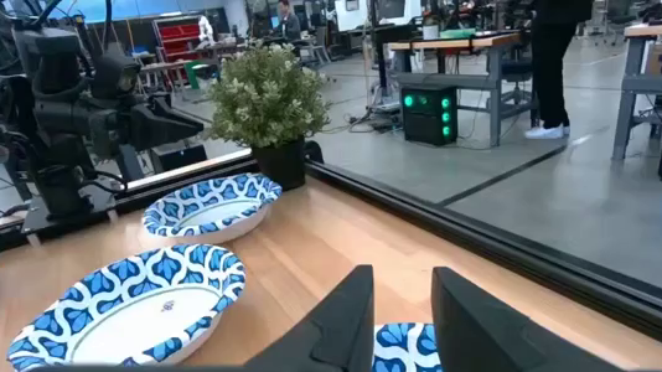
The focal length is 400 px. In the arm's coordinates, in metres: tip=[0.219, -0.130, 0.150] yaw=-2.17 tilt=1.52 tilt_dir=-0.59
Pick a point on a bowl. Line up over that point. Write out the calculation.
Bowl: at (134, 316)
Spot straight below the gripper: below the picture
Gap right in the picture ≈ -0.242 m
Gap up in the picture ≈ 0.213 m
Picture right, in the arm's axes = (cos(yaw), sin(yaw)) = (cos(-2.17), sin(-2.17)) = (-0.564, -0.826)
Picture up, in the arm's axes = (-sin(yaw), cos(yaw)) = (0.826, -0.564)
Move = gap right * picture right + gap up * picture up = -0.242 * (-0.564, -0.826) + 0.213 * (0.826, -0.564) = (0.312, 0.080) m
Goal = tip + move = (0.219, -0.130) + (0.312, 0.080) = (0.531, -0.050) m
Length of the move = sqrt(0.312^2 + 0.080^2) = 0.322 m
Lined up to begin with (within 0.02 m)? 0.322 >= 0.02, so no
